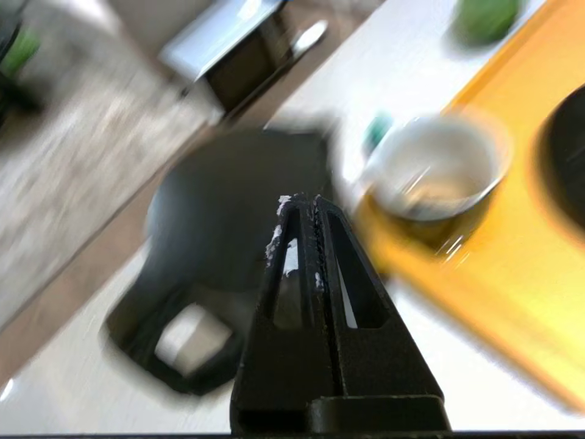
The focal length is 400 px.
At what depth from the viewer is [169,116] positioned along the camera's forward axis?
6.652 ft

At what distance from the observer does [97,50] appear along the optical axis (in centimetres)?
261.2

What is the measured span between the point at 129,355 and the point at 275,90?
5.918 feet

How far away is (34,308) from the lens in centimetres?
165.2

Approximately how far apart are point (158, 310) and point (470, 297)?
0.234 meters

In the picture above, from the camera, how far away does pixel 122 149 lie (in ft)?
6.571

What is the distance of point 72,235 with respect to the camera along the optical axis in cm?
179.9

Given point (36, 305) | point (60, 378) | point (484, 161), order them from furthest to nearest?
1. point (36, 305)
2. point (60, 378)
3. point (484, 161)

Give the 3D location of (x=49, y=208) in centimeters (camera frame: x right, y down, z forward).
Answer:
(-123.8, -5.4, 194.9)

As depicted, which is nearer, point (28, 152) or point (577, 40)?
point (577, 40)

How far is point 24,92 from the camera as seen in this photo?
7.673 feet

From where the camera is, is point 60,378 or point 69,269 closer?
point 60,378

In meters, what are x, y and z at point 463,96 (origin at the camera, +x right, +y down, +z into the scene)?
(0.180, -0.131, 0.427)

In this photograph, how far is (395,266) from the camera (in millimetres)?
344

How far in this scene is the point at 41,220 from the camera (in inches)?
75.89

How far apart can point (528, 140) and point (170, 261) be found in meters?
0.362

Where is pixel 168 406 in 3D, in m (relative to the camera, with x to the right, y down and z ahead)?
(-0.120, 0.181, 0.374)

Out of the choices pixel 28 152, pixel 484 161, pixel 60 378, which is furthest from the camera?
pixel 28 152

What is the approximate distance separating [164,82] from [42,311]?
1.353 metres

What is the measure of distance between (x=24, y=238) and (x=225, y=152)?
6.939ft

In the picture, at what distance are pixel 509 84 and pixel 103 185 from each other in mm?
1879

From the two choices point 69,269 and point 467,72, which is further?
point 69,269

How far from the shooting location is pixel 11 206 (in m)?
2.062
